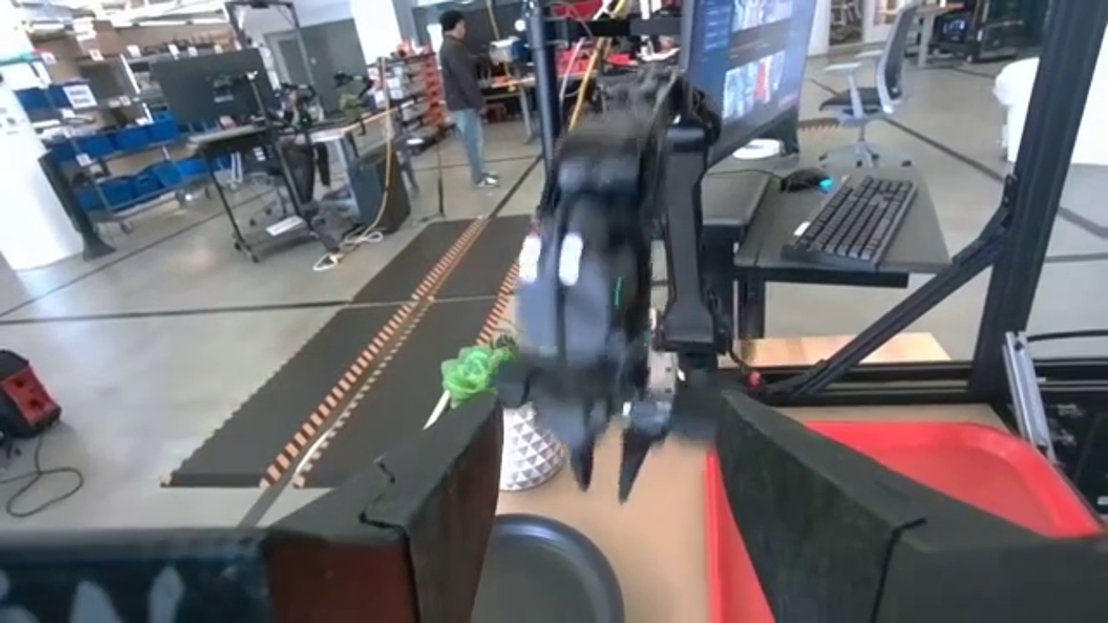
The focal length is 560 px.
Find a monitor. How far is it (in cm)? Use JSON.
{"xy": [205, 96], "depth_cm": 414.8}
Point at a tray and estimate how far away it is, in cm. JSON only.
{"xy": [966, 459], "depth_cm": 65.1}
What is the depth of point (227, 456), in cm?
237.2
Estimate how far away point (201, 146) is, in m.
4.29
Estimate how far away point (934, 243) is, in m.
0.99
